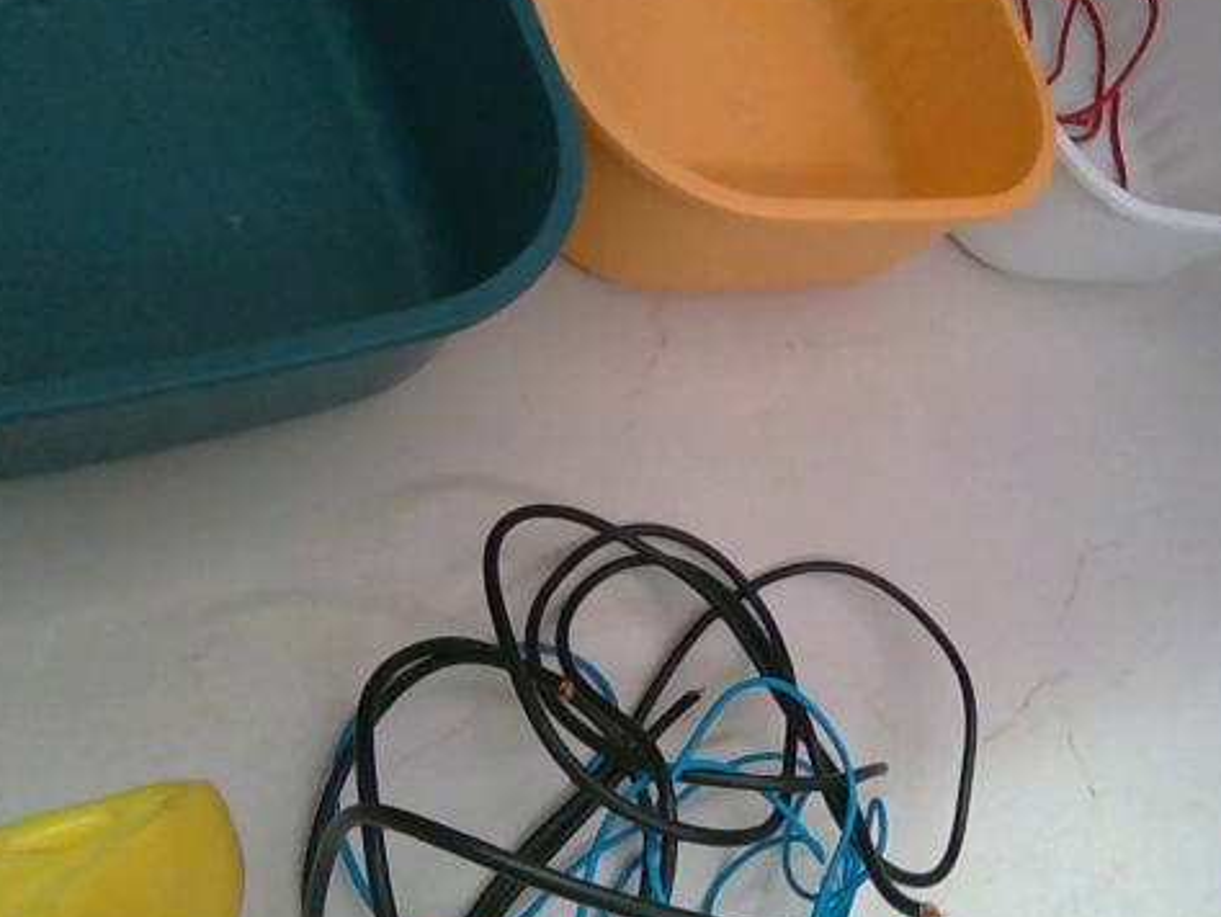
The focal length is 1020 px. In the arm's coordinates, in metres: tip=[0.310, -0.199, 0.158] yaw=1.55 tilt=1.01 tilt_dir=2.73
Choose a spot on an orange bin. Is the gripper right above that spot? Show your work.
Orange bin: at (774, 19)
Where the gripper would land: (397, 890)
Gap right in the image ≈ 0.091 m
Gap up in the image ≈ 0.281 m
Image right, in the arm's axes = (cos(yaw), sin(yaw)) = (cos(1.55), sin(1.55)) = (0.021, 1.000)
Image up, in the arm's axes = (-sin(yaw), cos(yaw)) = (-1.000, 0.021)
Move = gap right · image right + gap up · image up = 0.091 · (0.021, 1.000) + 0.281 · (-1.000, 0.021) = (-0.279, 0.097) m
Goal = tip + move = (0.310, -0.199) + (-0.279, 0.097) = (0.031, -0.102) m
Length of the move = √((-0.279)² + 0.097²) = 0.295 m
Lined up (within 0.02 m)? 0.295 ≥ 0.02, so no
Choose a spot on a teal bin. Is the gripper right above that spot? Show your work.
Teal bin: at (158, 96)
Where the gripper would land: (397, 890)
Gap right in the image ≈ -0.078 m
Gap up in the image ≈ 0.169 m
Image right, in the arm's axes = (cos(yaw), sin(yaw)) = (cos(1.55), sin(1.55)) = (0.021, 1.000)
Image up, in the arm's axes = (-sin(yaw), cos(yaw)) = (-1.000, 0.021)
Move = gap right · image right + gap up · image up = -0.078 · (0.021, 1.000) + 0.169 · (-1.000, 0.021) = (-0.171, -0.074) m
Goal = tip + move = (0.310, -0.199) + (-0.171, -0.074) = (0.139, -0.273) m
Length of the move = √((-0.171)² + (-0.074)²) = 0.186 m
Lined up (within 0.02 m)? 0.186 ≥ 0.02, so no
